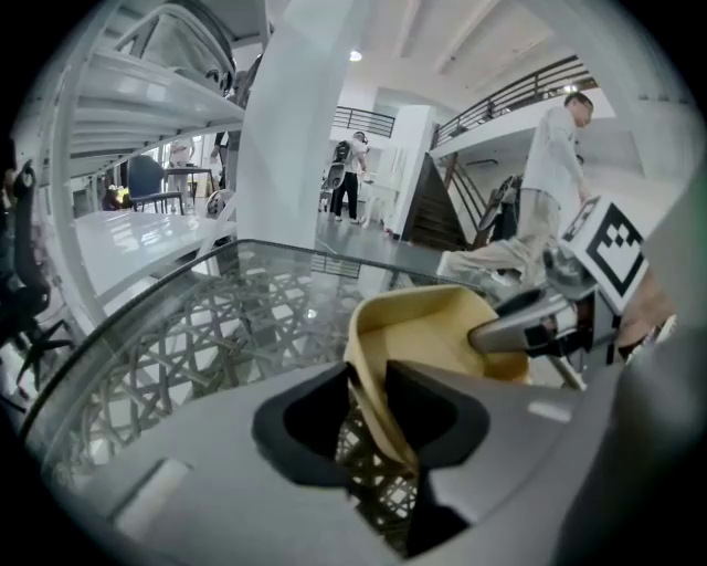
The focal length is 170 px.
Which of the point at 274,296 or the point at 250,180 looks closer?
the point at 274,296

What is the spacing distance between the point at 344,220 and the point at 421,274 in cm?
281.7

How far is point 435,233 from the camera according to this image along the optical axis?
259.3 centimetres

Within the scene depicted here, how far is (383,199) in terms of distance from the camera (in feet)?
8.132

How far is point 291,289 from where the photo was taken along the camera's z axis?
23.7cm

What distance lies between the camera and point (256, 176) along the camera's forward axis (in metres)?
0.388

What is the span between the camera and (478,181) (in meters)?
3.476

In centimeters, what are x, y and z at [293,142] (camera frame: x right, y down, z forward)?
(-17.9, -37.1, 35.1)

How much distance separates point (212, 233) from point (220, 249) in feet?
0.825

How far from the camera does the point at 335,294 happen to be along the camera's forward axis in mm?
253

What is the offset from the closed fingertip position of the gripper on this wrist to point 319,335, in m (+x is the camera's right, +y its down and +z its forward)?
(-0.054, 0.009, 0.072)

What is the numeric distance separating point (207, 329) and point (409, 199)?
8.048 feet

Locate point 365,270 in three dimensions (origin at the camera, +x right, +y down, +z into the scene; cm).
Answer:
(0.9, -2.2, 33.7)

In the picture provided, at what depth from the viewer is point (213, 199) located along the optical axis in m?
1.029

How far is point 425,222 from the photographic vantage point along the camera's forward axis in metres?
2.666

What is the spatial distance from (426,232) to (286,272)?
2692 mm

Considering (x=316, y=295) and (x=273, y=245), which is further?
(x=273, y=245)

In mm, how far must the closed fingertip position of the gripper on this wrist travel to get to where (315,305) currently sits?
133

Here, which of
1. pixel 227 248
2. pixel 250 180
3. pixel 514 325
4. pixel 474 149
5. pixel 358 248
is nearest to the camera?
pixel 514 325

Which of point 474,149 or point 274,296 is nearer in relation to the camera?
point 274,296

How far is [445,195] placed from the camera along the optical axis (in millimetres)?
3335

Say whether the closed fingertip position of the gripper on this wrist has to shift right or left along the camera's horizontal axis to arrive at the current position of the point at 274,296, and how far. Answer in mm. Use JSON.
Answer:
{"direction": "left", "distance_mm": 126}

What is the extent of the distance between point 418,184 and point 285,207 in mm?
2174

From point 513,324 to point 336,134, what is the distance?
6175 mm

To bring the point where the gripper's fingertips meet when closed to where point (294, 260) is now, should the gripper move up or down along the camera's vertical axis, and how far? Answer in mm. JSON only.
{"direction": "up", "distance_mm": 93}

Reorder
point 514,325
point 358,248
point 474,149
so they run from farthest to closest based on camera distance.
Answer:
point 474,149, point 358,248, point 514,325

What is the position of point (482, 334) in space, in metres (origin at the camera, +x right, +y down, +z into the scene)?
(0.119, 0.052, 0.138)
